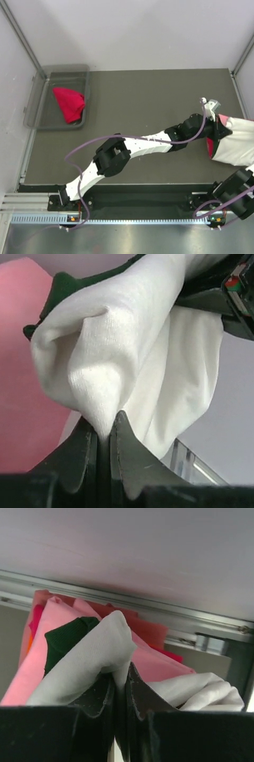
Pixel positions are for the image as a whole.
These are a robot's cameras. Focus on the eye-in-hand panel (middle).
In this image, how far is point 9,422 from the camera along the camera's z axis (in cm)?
23.1

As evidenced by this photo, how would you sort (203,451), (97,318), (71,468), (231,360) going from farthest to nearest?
(203,451) → (231,360) → (97,318) → (71,468)

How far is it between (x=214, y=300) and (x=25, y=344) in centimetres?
15.9

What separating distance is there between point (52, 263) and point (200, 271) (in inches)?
7.64

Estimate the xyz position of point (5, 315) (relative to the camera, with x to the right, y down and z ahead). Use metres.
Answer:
(-0.106, -0.057, 0.275)

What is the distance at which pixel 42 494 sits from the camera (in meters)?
0.033

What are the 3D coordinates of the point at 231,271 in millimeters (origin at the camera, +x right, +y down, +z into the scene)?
(74, -78, 235)

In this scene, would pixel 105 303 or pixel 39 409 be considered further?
pixel 39 409

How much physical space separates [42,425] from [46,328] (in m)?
0.148

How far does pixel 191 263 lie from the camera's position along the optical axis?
232 millimetres

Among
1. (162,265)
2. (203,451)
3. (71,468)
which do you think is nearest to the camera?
(71,468)

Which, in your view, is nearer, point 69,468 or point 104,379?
point 69,468

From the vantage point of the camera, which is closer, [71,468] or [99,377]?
[71,468]

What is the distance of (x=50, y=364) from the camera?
0.390 feet

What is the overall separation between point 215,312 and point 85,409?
6.79 inches

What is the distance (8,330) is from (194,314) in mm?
154

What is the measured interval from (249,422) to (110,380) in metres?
0.396

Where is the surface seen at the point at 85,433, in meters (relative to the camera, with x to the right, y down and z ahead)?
(-0.014, 0.018, 0.111)

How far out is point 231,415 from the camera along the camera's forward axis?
1.531 feet

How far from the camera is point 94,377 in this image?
113mm

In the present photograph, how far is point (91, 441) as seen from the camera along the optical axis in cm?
10.4

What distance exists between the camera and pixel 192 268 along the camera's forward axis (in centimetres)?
23.9

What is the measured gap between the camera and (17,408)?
24.0 centimetres
